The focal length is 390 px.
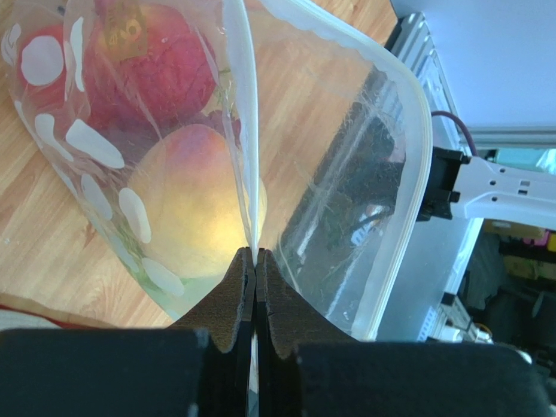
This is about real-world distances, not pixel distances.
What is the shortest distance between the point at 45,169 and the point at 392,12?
538mm

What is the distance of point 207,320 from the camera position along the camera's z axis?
3.18 inches

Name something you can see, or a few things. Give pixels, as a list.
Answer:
- bag (337, 170)

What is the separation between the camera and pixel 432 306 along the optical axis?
0.870 meters

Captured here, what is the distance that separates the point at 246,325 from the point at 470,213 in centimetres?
43.7

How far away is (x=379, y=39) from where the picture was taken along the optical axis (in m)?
0.583

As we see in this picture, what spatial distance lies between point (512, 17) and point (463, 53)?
0.317ft

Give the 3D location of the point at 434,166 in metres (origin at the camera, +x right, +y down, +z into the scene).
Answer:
(0.183, -0.049, 0.463)

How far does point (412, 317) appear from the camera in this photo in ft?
2.641

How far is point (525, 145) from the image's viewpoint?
0.777m

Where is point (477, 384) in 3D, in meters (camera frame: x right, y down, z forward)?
(0.016, 0.014, 0.031)

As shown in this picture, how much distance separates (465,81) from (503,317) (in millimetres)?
2903

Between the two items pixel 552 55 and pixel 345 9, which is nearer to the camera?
pixel 345 9

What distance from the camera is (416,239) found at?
0.761 m

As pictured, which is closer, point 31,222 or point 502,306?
point 31,222

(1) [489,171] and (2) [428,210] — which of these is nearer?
(1) [489,171]

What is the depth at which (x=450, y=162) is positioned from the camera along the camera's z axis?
458 millimetres

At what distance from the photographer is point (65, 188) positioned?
0.971 feet
